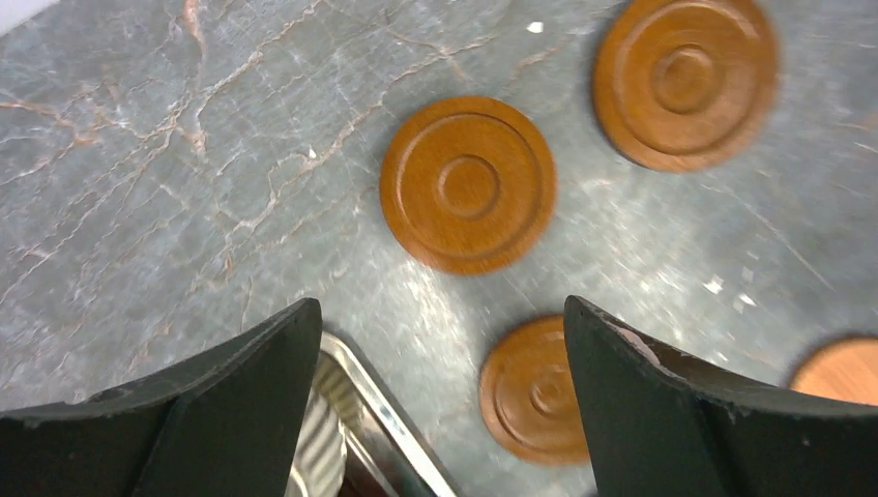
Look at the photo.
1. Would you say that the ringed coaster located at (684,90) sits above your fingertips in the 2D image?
Yes.
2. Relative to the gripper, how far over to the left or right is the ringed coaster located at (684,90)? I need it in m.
0.147 m right.
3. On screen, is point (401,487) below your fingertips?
Yes.
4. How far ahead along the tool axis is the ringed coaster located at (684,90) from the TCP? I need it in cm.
16.3 cm.
